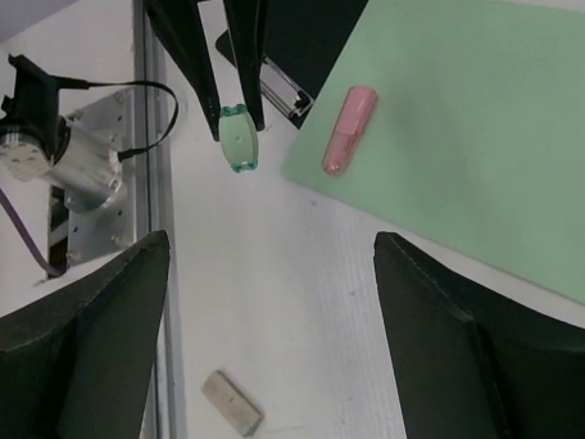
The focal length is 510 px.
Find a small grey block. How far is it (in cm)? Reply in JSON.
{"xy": [232, 402], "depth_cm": 39.5}
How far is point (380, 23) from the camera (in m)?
0.485
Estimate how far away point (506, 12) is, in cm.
43.2
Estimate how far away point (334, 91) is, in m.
0.478
